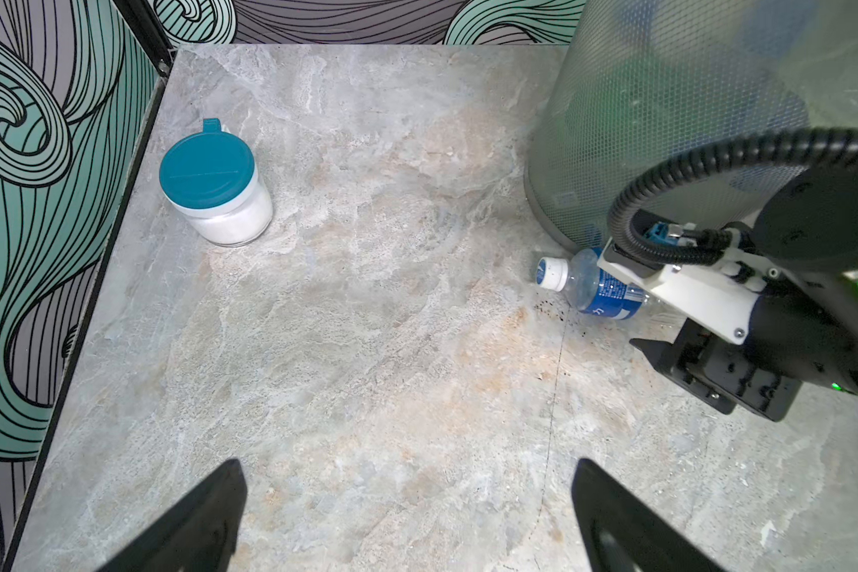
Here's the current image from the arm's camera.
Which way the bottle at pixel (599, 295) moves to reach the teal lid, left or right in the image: left.
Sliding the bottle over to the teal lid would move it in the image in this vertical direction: up.
